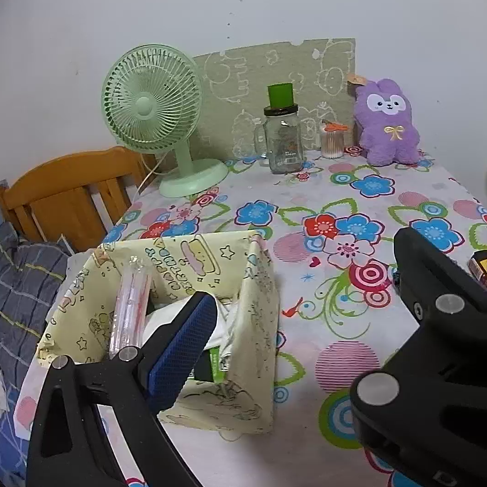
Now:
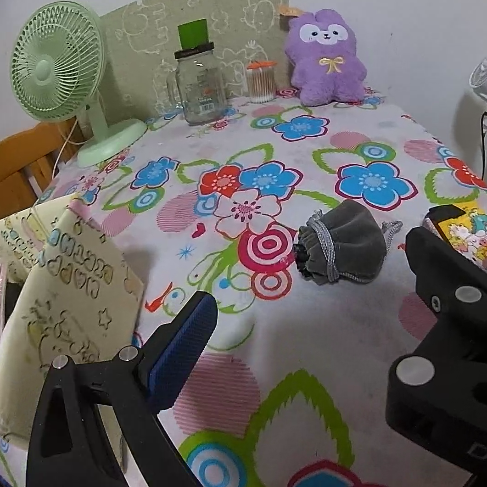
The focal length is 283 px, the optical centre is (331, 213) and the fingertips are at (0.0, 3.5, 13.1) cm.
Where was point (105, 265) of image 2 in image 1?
[270, 282]
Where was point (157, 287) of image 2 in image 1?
[289, 300]
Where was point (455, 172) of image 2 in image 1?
out of view
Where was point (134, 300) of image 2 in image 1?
[277, 308]
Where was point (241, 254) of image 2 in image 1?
[352, 280]
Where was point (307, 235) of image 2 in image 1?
[397, 268]
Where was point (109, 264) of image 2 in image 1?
[271, 281]
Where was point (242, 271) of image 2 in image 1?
[355, 290]
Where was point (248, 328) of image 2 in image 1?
[365, 326]
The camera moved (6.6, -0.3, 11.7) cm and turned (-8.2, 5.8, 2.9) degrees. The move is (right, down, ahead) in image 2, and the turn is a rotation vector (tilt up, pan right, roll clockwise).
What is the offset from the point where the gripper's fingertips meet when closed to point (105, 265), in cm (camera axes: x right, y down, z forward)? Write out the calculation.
In image 1: (270, 282)
Lens distortion: too large to triangulate
Depth ≈ 13.7 cm
Right of the camera ≈ -14.6 cm
Down from the camera ≈ 3.4 cm
Offset = (right, down, depth) − fingertips = (-14.6, 3.4, 13.7) − (0.0, 3.5, 13.1) = (-14.6, -0.1, 0.6) cm
Between the fingers? no
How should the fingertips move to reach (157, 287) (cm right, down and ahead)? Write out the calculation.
In image 1: (289, 300)
Lens distortion: too large to triangulate
Depth ≈ 18.9 cm
Right of the camera ≈ -13.9 cm
Down from the camera ≈ 5.9 cm
Offset = (right, down, depth) − fingertips = (-13.9, 5.9, 18.9) − (0.0, 3.5, 13.1) = (-13.9, 2.4, 5.8) cm
Between the fingers? no
